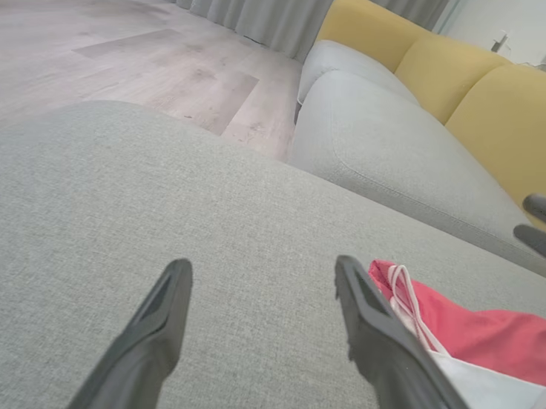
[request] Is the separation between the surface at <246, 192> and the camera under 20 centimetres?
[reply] No
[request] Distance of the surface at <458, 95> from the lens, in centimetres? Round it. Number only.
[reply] 172
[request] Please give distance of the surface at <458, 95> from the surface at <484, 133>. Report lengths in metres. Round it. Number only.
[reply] 0.44
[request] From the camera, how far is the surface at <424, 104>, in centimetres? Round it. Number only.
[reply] 198
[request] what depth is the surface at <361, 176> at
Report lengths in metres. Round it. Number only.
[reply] 0.71
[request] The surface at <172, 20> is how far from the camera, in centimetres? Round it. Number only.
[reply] 291
